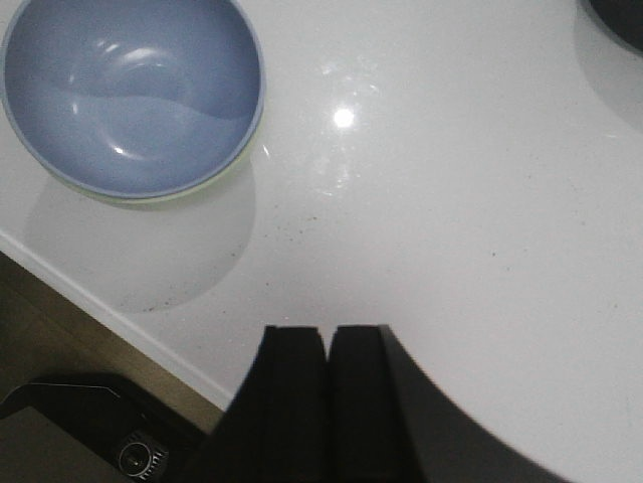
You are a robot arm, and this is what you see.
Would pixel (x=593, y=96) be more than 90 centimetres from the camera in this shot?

no

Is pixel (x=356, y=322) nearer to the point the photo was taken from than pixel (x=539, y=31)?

yes

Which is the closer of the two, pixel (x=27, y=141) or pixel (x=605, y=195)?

pixel (x=27, y=141)

